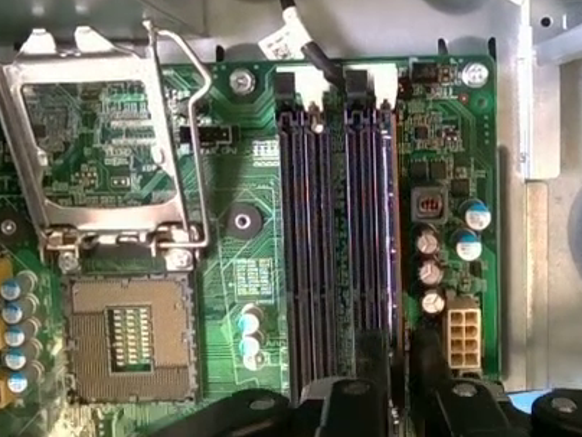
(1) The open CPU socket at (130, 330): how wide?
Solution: roughly 4.1 centimetres
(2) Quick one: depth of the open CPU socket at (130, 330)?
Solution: Around 18.2 centimetres.
